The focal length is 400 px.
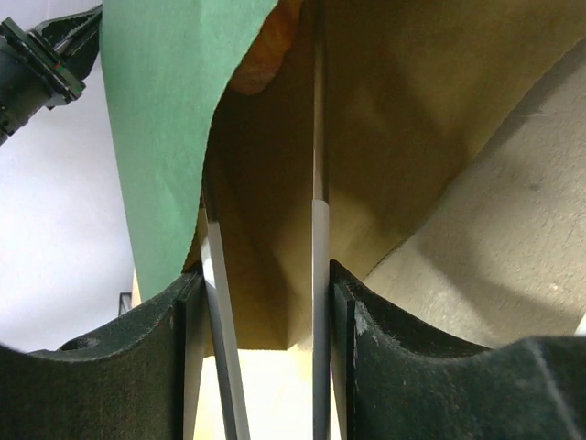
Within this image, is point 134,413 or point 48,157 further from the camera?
point 48,157

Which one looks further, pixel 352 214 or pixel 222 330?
pixel 352 214

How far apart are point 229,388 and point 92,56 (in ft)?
1.179

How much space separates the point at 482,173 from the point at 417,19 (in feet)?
0.218

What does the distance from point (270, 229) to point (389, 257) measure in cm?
9.7

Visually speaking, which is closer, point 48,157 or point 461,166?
point 461,166

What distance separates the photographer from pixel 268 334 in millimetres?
232

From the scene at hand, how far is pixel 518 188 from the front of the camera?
0.412 ft

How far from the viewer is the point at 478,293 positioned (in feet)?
0.449

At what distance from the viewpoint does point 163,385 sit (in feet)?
0.262

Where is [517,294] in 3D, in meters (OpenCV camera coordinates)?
(0.070, 0.023, 0.126)

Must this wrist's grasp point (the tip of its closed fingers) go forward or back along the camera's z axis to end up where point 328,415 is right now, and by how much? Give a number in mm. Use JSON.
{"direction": "back", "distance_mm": 28}

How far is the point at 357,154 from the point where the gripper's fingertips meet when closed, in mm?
70

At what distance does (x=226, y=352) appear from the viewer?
0.120 metres

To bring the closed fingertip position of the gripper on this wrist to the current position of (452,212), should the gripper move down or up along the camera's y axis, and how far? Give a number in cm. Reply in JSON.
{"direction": "up", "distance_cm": 2.1}

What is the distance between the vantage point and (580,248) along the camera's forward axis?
112 millimetres

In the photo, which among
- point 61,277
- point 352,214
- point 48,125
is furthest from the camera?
point 61,277

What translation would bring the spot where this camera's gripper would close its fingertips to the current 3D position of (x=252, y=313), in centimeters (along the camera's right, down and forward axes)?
(-1.4, 3.8, 8.4)

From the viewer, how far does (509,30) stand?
0.127 meters

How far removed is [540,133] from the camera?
120mm

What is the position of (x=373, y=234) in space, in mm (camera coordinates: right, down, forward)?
(35, 6, 176)

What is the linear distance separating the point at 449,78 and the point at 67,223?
1.850ft

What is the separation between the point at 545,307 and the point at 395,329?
0.064 meters

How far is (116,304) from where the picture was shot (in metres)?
0.649

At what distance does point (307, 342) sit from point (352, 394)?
0.404 ft

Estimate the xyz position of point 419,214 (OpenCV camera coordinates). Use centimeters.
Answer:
(4.9, -0.2, 15.5)

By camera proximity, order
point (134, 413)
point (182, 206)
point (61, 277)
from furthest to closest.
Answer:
point (61, 277) → point (182, 206) → point (134, 413)
